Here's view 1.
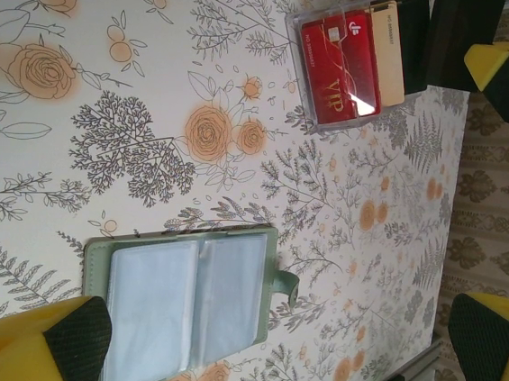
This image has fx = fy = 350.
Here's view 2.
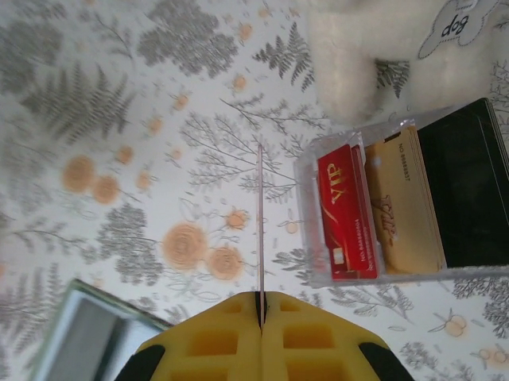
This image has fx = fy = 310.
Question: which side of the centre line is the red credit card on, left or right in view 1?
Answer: Right.

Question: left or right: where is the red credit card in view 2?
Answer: Right.

